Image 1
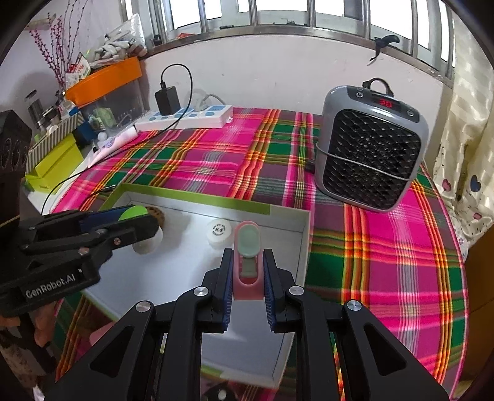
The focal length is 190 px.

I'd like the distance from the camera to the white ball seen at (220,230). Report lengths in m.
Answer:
I'd estimate 0.177 m.
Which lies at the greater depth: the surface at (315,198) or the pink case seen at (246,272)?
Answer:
My answer is the surface at (315,198).
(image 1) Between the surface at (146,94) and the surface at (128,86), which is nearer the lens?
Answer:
the surface at (128,86)
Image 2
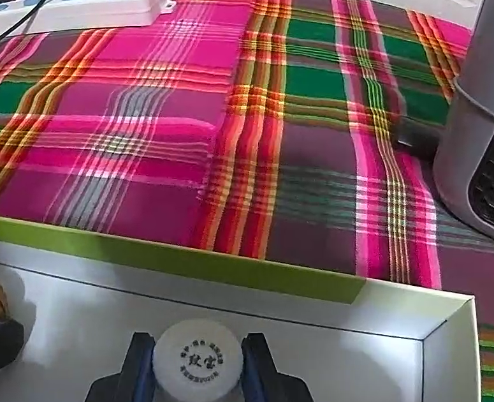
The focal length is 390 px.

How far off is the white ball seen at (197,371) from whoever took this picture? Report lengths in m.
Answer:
0.101 m.
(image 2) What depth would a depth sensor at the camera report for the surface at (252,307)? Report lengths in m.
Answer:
Roughly 0.127 m from the viewpoint.
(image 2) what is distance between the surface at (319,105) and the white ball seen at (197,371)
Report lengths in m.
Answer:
That's roughly 0.163 m.
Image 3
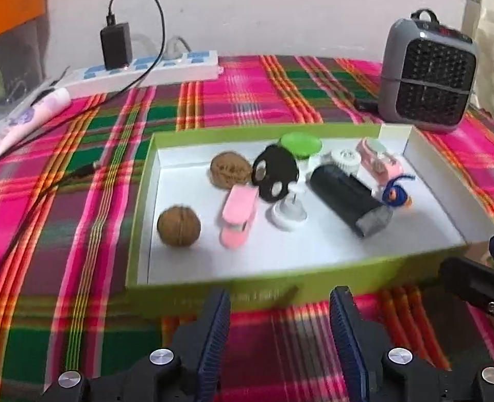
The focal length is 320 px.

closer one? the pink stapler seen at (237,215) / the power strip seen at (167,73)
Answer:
That would be the pink stapler.
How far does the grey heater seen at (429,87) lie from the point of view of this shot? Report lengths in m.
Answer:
0.292 m.
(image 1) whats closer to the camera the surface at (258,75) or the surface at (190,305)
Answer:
It looks like the surface at (190,305) is nearer.
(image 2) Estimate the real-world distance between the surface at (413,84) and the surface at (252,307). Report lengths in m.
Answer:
Somewhere around 0.199 m.
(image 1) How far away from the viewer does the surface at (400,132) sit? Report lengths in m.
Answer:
Roughly 0.117 m.
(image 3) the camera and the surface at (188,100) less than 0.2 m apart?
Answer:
No.
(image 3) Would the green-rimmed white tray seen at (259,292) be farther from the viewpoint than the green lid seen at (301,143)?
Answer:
No.
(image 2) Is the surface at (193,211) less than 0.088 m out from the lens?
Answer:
No.
